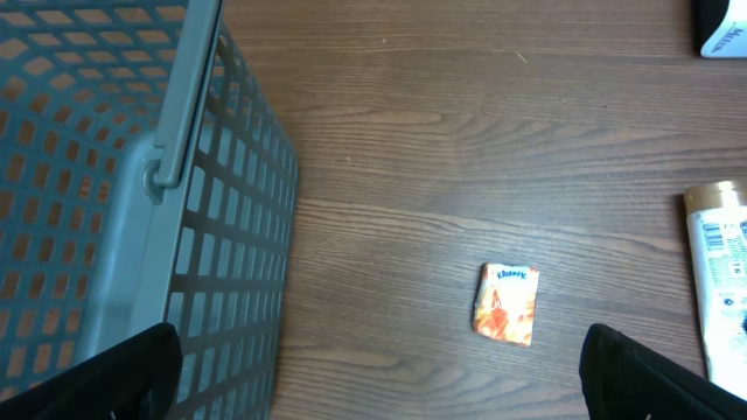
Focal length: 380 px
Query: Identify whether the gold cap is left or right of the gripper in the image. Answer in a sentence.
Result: Horizontally, the gold cap is offset from the gripper to the right.
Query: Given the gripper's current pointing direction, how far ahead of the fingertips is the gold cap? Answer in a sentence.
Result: The remaining forward travel before the fingers are even with the gold cap is 10.4 inches.
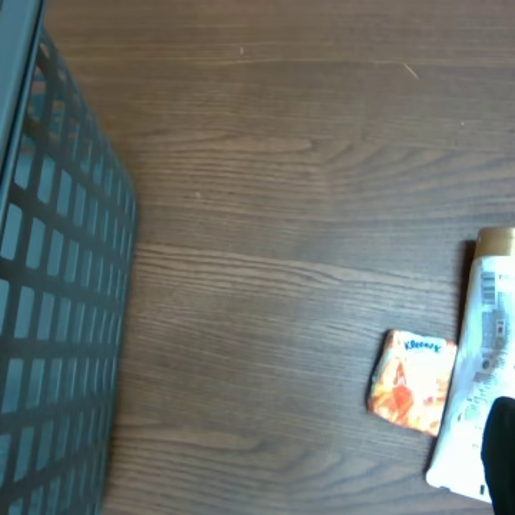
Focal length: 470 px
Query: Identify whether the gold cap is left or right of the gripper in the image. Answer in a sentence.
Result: Horizontally, the gold cap is offset from the gripper to the right.
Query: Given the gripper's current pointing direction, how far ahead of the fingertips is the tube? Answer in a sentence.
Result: The remaining forward travel before the fingers are even with the tube is 8.1 inches.
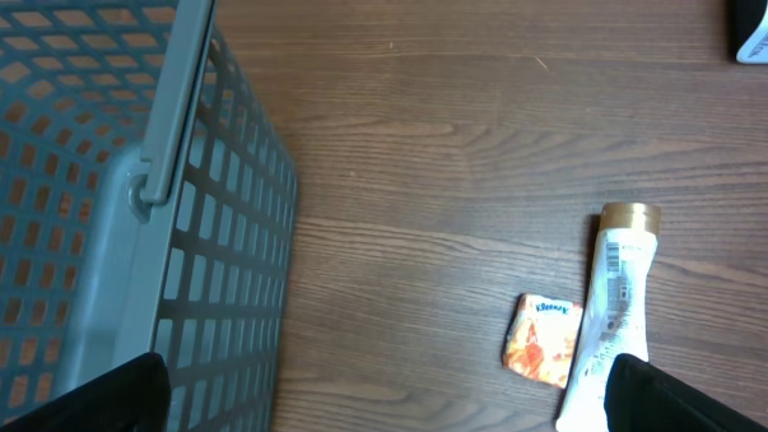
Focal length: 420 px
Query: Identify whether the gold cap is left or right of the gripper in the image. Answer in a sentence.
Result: Horizontally, the gold cap is offset from the gripper to the right.
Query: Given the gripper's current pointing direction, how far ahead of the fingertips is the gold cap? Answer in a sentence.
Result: The remaining forward travel before the fingers are even with the gold cap is 10.1 inches.
